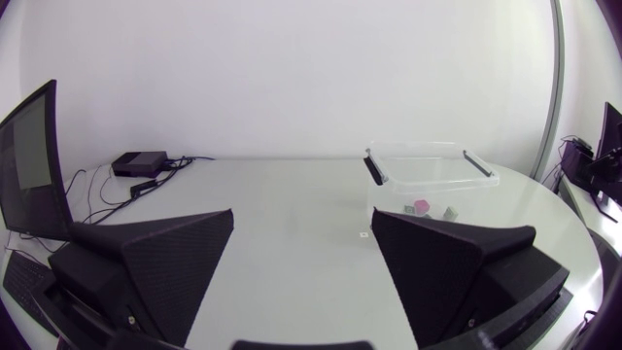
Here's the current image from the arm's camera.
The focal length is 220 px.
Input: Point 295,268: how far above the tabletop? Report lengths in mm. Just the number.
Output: 0
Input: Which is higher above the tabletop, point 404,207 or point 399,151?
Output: point 399,151
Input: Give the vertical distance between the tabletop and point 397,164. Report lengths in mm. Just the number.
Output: 124
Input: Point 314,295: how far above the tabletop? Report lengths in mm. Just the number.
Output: 0
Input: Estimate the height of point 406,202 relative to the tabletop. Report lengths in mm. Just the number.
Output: 137
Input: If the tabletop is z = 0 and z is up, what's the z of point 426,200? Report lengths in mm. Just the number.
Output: 139
